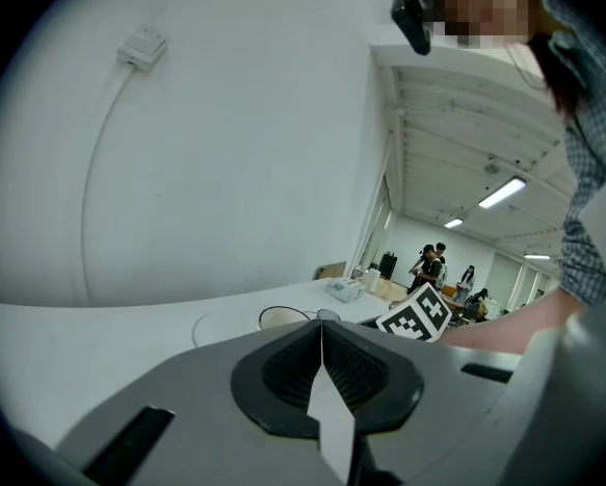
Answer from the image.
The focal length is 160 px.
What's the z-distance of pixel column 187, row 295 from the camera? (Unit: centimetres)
The depth is 39.8 centimeters.
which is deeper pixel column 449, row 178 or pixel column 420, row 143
Pixel column 449, row 178, by depth.
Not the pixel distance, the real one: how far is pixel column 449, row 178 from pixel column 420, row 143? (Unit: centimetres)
105.6 centimeters or so.
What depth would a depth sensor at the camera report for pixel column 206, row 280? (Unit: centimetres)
Maybe 44.1 centimeters.
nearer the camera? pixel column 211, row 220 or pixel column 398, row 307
Going with pixel column 398, row 307.
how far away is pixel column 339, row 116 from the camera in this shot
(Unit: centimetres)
68.3 centimeters, roughly.
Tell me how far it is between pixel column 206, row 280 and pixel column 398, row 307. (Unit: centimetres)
My estimate is 50.1 centimeters.
